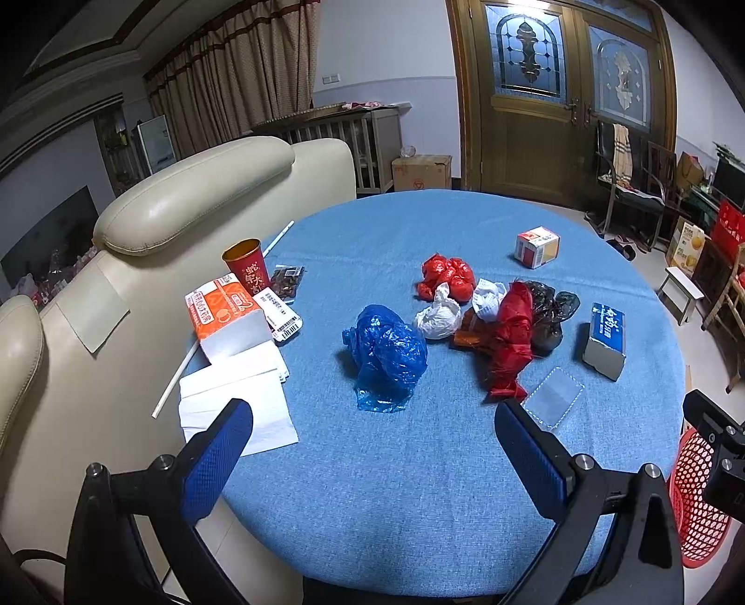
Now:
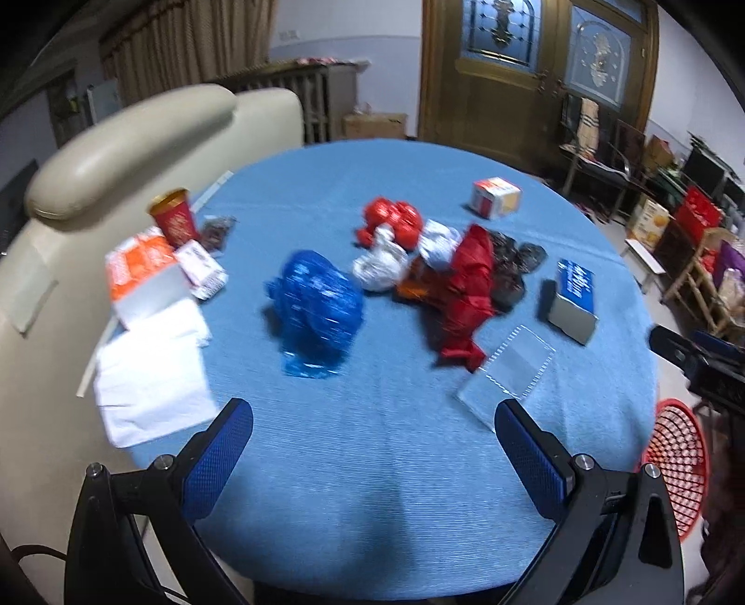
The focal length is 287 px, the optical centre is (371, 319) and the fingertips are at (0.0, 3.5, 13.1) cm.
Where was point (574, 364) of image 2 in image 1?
[605, 398]
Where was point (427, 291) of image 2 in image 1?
[478, 339]
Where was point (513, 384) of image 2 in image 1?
[548, 417]
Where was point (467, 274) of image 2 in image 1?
[511, 326]
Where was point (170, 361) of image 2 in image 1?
[254, 394]
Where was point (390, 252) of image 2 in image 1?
[447, 307]
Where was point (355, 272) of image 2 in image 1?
[418, 323]
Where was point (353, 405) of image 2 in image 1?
[416, 435]
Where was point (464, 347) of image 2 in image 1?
[509, 387]
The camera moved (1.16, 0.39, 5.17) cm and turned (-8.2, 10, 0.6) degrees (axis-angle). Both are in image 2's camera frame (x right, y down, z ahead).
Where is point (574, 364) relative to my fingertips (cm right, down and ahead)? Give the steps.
Same point in image 1: (605, 398)
Lens distortion: too large to triangulate
Estimated depth ≈ 24.2 cm
Right of the camera ≈ 21.2 cm
Down from the camera ≈ 4.7 cm
Offset = (right, down, depth) - fingertips = (21.2, 4.7, 24.2) - (0.0, 3.5, 13.1) = (21.2, 1.2, 11.1) cm
If I closed now, would that point be between the fingertips? no
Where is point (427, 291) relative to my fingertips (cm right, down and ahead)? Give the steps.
Same point in image 1: (478, 339)
Lens distortion: small
With the camera's turn undone = (478, 339) rotated by (8.2, -10, -0.6) degrees = (424, 297)
Parallax in y = 297 - 291 = 6 px, too small to triangulate
Estimated depth ≈ 27.5 cm
Right of the camera = (x - centre x) * depth / focal length = (427 - 371) * 27.5 / 287 = 5.4 cm
Down from the camera = (y - centre y) * depth / focal length = (291 - 319) * 27.5 / 287 = -2.7 cm
Offset = (right, down, depth) - fingertips = (5.4, -2.7, 27.5) - (0.0, 3.5, 13.1) = (5.4, -6.2, 14.4) cm
If I closed now, would that point be between the fingertips? no
